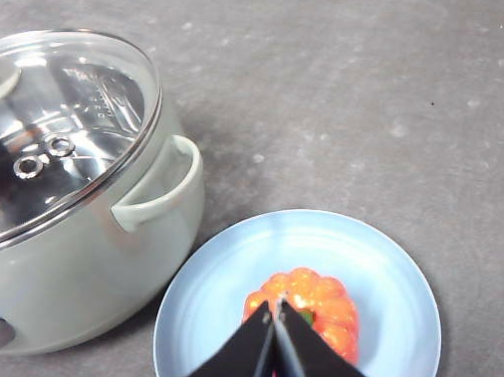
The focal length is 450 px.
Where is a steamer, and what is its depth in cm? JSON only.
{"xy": [78, 268], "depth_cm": 27.7}
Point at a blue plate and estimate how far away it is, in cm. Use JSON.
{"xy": [387, 285], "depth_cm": 34.7}
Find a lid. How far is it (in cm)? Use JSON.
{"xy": [43, 128], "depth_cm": 40.8}
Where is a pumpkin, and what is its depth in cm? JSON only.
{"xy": [320, 308], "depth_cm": 28.5}
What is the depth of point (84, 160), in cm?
42.8
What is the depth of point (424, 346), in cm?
30.7
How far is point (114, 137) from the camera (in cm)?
41.7
